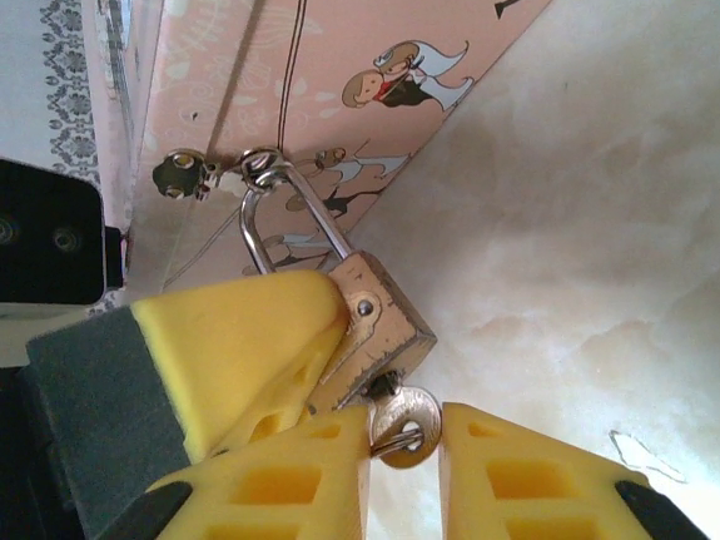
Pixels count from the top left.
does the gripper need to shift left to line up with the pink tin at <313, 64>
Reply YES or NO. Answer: YES
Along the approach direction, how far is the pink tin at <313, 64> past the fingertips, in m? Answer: Close to 0.05 m.
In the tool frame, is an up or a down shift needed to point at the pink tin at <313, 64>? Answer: To aim directly at the pink tin at <313, 64>, the end effector must shift, in its own frame, up.
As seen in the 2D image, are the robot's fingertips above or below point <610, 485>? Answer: The robot's fingertips appear above point <610, 485> in the 2D image.
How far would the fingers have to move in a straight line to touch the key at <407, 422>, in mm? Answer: The fingertips are 3 mm from the key at <407, 422>.
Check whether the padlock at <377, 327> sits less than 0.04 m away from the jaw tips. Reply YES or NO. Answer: YES
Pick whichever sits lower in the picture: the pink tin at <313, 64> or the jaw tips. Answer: The jaw tips are lower in the picture.
